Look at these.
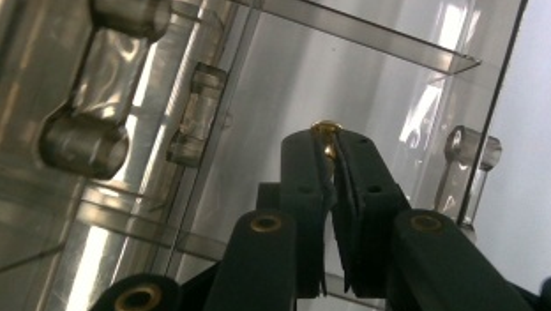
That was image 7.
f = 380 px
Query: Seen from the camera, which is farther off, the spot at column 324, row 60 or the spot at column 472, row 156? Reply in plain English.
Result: Checking the spot at column 324, row 60 against the spot at column 472, row 156, the farther from the camera turns out to be the spot at column 324, row 60.
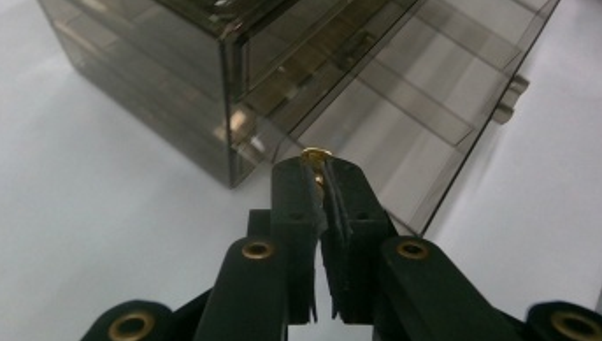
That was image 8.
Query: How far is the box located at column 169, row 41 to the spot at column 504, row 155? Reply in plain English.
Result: In the real scene, the box located at column 169, row 41 and the spot at column 504, row 155 are separated by 20.5 centimeters, point to point.
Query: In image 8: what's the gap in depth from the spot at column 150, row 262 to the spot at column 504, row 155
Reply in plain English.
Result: Compared with the spot at column 150, row 262, the spot at column 504, row 155 is farther from the lens by 6.3 centimeters.
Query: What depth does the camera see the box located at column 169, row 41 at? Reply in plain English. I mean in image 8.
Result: The estimated depth of the box located at column 169, row 41 from the camera is 13.5 centimeters.
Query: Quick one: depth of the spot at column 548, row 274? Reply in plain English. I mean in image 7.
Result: The distance from the camera to the spot at column 548, row 274 is 14.5 centimeters.
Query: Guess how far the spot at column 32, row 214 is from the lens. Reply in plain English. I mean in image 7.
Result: Measured from the camera, the spot at column 32, row 214 is 6.9 centimeters away.
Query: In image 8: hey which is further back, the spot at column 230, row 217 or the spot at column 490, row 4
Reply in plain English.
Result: Of the spot at column 230, row 217 and the spot at column 490, row 4, the camera is farther from the spot at column 490, row 4.
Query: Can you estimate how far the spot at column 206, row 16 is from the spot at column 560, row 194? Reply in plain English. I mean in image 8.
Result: The actual distance between the spot at column 560, row 194 and the spot at column 206, row 16 is close to 22.3 centimeters.
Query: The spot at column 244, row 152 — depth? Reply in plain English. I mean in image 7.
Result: The camera sees the spot at column 244, row 152 at a depth of 14.6 centimeters.
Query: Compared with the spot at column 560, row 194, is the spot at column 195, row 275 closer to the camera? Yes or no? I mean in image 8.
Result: yes
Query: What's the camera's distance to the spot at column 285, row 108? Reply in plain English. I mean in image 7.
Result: Looking through the camera, the spot at column 285, row 108 is about 14.5 centimeters away.
